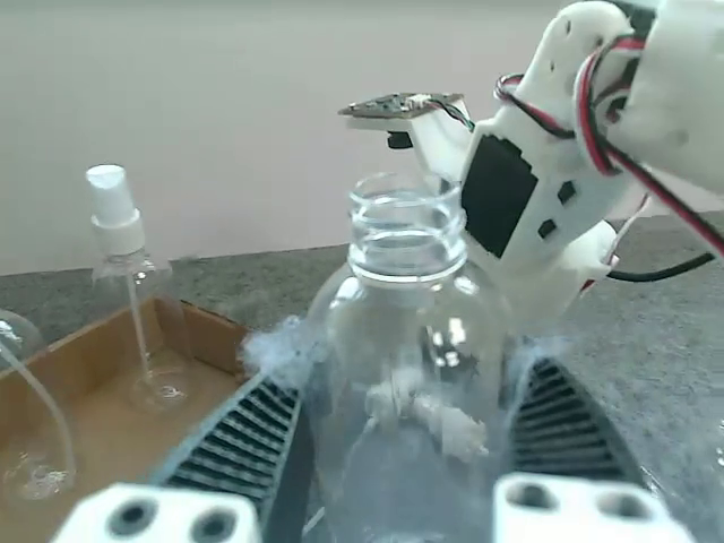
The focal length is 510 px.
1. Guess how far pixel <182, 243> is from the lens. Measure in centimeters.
45.3
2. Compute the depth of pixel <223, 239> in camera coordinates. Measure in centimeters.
46.0
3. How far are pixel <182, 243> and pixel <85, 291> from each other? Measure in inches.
3.4
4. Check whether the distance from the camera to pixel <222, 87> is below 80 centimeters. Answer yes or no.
yes
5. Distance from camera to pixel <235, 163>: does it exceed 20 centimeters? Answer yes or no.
yes
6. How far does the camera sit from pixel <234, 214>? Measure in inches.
17.7
